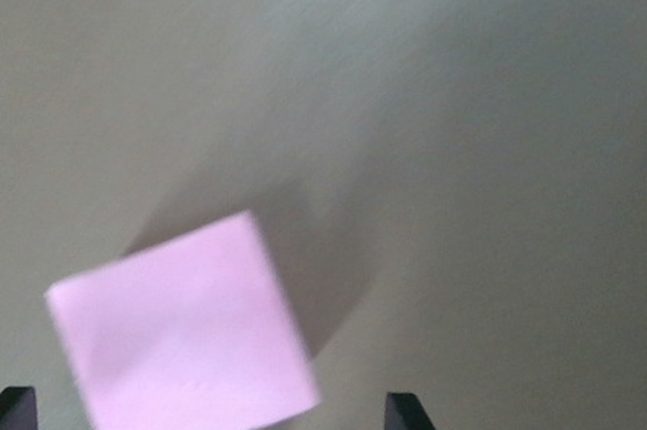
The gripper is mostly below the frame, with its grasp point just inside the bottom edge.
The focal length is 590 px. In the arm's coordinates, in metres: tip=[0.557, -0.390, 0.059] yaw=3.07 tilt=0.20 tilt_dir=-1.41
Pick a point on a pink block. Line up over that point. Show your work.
Pink block: pixel (185, 343)
Going straight down, the gripper lands at: (213, 417)
Error right in the picture ≈ -0.008 m
Error up in the picture ≈ 0.022 m
Picture right, in the arm's axes = (cos(yaw), sin(yaw)) = (cos(3.07), sin(3.07)) = (-0.997, 0.072)
Picture up, in the arm's axes = (-sin(yaw), cos(yaw)) = (-0.072, -0.997)
Move = error right · picture right + error up · picture up = -0.008 · (-0.997, 0.072) + 0.022 · (-0.072, -0.997) = (0.006, -0.023) m
Goal = tip + move = (0.557, -0.390) + (0.006, -0.023) = (0.563, -0.413) m
Distance to move = √(0.006² + (-0.023)²) = 0.024 m
Lined up already (within 0.02 m)? 0.024 ≥ 0.02, so no
